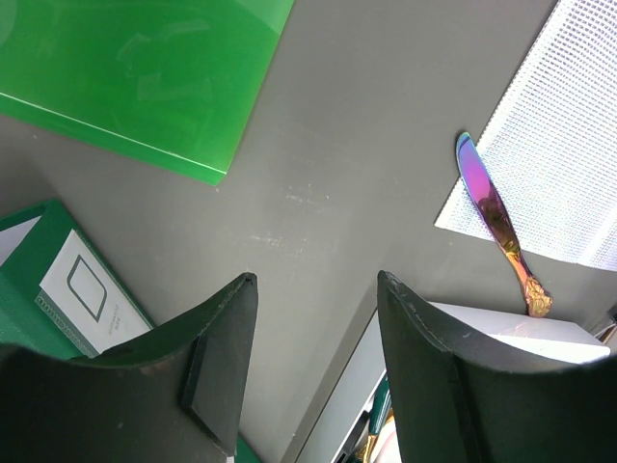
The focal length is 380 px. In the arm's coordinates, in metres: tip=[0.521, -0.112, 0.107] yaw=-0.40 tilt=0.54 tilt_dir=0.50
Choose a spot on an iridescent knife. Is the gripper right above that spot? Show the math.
Iridescent knife: pixel (483, 192)
Where the gripper would land: (267, 207)
Gap right in the image ~ 0.151 m
Gap up in the image ~ -0.008 m (measured in the arm's xy plane; from this camera angle, the point appears above the landing spot)
Image right, in the arm's axes = (cos(yaw), sin(yaw)) = (cos(-0.40), sin(-0.40)) = (0.921, -0.389)
Image up, in the arm's axes = (-sin(yaw), cos(yaw)) = (0.389, 0.921)
Move = gap right * image right + gap up * image up = 0.151 * (0.921, -0.389) + (-0.008) * (0.389, 0.921) = (0.136, -0.066) m
New position = tip + move = (0.521, -0.112) + (0.136, -0.066) = (0.657, -0.178) m
Length of the move = sqrt(0.136**2 + (-0.066)**2) = 0.151 m
Lined up (within 0.02 m)? 0.151 >= 0.02, so no
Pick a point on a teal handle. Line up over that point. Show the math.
Teal handle: pixel (382, 402)
Where the gripper would land: (267, 207)
Gap right in the image ~ 0.075 m
Gap up in the image ~ -0.170 m
Image right, in the arm's axes = (cos(yaw), sin(yaw)) = (cos(-0.40), sin(-0.40)) = (0.921, -0.389)
Image up, in the arm's axes = (-sin(yaw), cos(yaw)) = (0.389, 0.921)
Move = gap right * image right + gap up * image up = 0.075 * (0.921, -0.389) + (-0.170) * (0.389, 0.921) = (0.003, -0.186) m
New position = tip + move = (0.521, -0.112) + (0.003, -0.186) = (0.524, -0.298) m
Length of the move = sqrt(0.003**2 + (-0.186)**2) = 0.186 m
Lined up before the move (within 0.02 m)? 0.186 >= 0.02, so no
